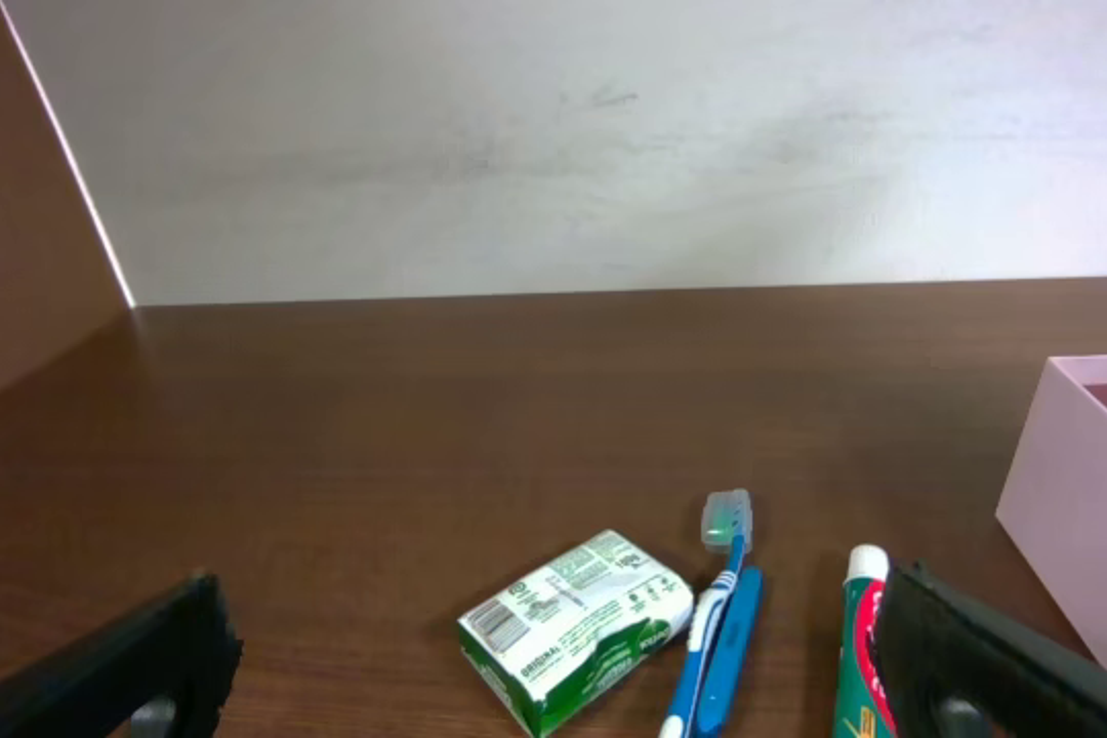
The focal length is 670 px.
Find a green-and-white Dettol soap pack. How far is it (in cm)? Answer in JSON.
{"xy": [568, 628], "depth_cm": 25.8}
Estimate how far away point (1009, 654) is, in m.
0.07
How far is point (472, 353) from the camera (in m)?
0.55
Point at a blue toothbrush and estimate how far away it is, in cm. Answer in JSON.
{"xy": [728, 513], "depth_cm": 33.3}
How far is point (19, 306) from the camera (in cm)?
58.9
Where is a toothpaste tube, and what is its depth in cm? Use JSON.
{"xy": [855, 689], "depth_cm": 24.4}
